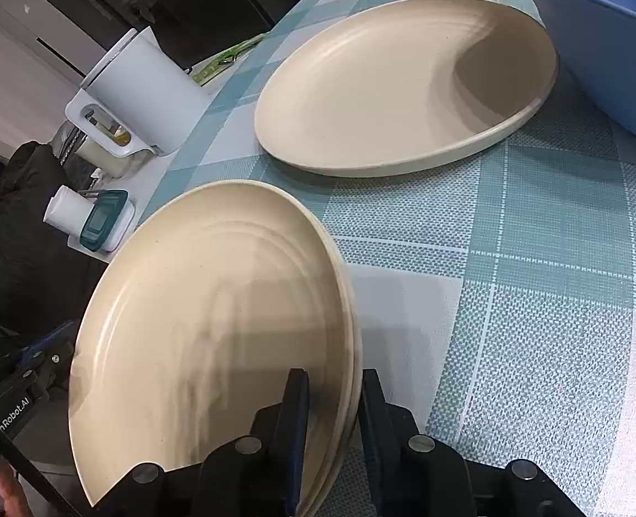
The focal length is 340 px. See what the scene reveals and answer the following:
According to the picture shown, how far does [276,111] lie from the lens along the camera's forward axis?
0.210 metres

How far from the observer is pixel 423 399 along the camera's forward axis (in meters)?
0.110

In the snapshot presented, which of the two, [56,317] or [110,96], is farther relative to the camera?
[56,317]

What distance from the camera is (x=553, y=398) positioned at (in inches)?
3.44

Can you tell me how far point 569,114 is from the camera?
0.130 metres

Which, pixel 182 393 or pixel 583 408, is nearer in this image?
pixel 583 408

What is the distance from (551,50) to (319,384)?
8.04 inches

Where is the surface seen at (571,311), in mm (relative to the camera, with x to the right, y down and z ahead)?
(92, 16, 97)

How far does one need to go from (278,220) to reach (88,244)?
0.500m

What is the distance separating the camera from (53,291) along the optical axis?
0.945 metres

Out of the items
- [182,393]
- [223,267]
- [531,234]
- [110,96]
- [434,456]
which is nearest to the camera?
[434,456]

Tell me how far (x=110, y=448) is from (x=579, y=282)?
0.250 m

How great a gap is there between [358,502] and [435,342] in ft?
0.222

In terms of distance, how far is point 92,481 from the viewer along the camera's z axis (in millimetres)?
126

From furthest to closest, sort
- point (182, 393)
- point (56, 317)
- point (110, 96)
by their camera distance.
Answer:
point (56, 317), point (110, 96), point (182, 393)

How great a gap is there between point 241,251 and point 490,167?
5.20 inches

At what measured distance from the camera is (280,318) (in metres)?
0.150

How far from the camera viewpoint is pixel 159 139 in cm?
52.3

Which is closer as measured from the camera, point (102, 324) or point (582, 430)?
point (582, 430)

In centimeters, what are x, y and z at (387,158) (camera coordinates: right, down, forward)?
(3.6, -5.3, 16.8)

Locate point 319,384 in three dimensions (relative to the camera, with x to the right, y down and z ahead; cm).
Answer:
(0.0, 4.8, 12.5)

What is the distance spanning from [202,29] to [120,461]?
2.060m

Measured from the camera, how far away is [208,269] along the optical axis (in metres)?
0.186
